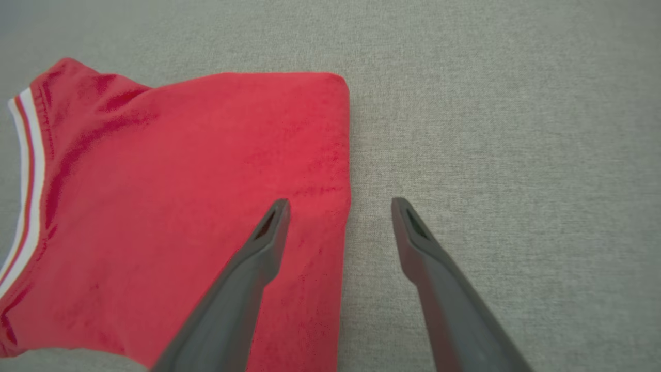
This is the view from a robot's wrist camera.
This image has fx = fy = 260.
Question: Estimate how far from the lens the spot at pixel (429, 174) is. Use centimeters.
Answer: approx. 15.4 cm

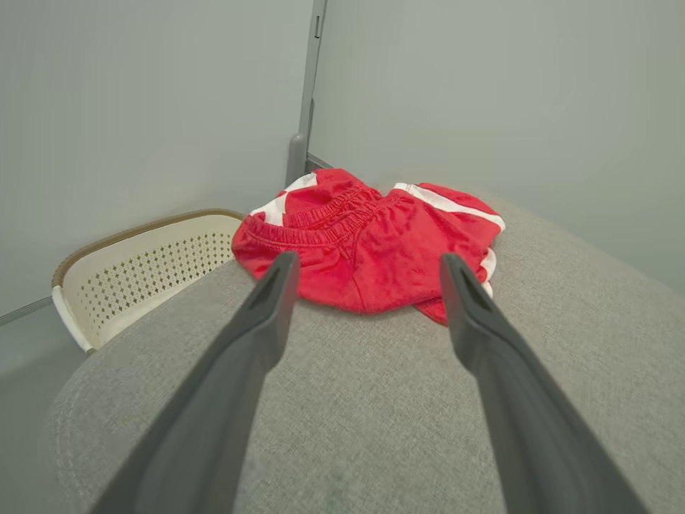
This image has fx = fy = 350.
Question: Estimate how far from the lens the spot at pixel (434, 150) is. Use centimeters.
Answer: approx. 78.2 cm

